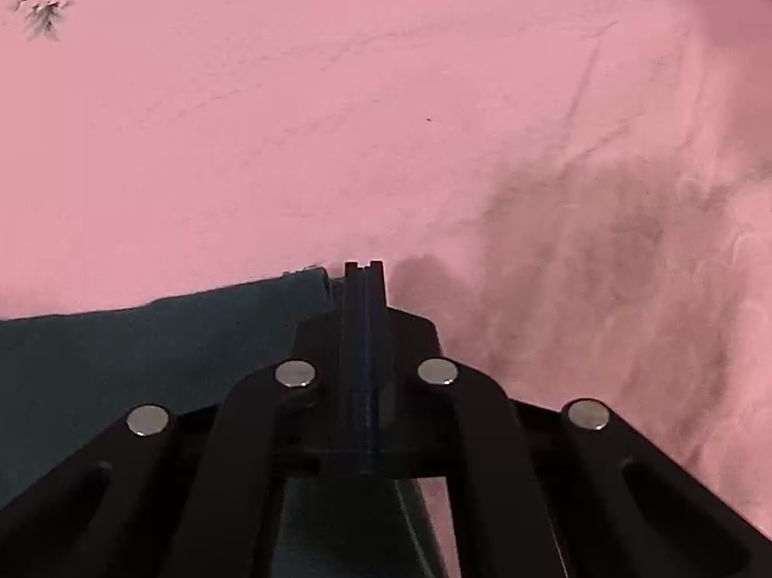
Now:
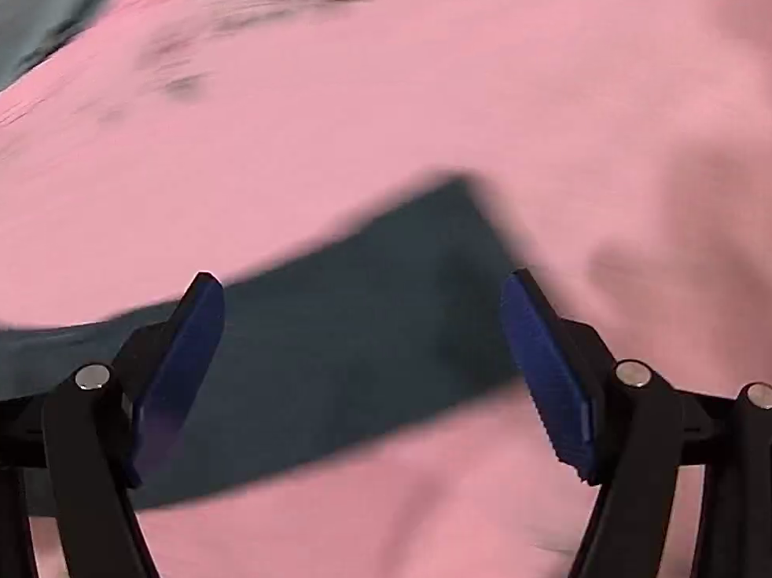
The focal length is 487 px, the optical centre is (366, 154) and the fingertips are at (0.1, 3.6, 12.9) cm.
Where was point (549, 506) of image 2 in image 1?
out of view
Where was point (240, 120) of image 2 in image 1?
[92, 74]
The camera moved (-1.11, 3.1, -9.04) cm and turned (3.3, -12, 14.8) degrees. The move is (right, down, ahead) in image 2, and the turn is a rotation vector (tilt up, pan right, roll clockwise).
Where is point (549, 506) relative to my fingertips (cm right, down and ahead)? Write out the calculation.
Same point in image 1: out of view, so can't triangulate
Depth ≈ 13.7 cm
Right of the camera ≈ 6.8 cm
Down from the camera ≈ 13.2 cm
Offset = (right, down, depth) - fingertips = (6.8, 13.2, 13.7) - (0.1, 3.6, 12.9) = (6.7, 9.6, 0.8) cm
Would closing now pinch that exact spot? no
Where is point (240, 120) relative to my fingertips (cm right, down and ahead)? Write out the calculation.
Same point in image 1: (92, 74)
Lens distortion: large, but it has little effect on this depth
With the camera's turn undone = (92, 74) rotated by (-3.3, 12, -14.8) degrees = (207, 162)
Disparity in y = 162 - 120 = 42 px
Pixels from centre = 162 - 154 = 8 px
Depth = (focal length · move down - pixels from centre · move ahead) / disparity = (487 · 3.1 - 8 · (-9.04)) / 42 = (1509.7 - (-72.32)) / 42 = 1582.02 / 42 = 37.7 cm
Right of the camera ≈ -10.0 cm
Down from the camera ≈ -2.7 cm
Offset = (right, down, depth) - fingertips = (-10.0, -2.7, 37.7) - (0.1, 3.6, 12.9) = (-10.1, -6.3, 24.8) cm
Would closing now pinch that exact spot? no
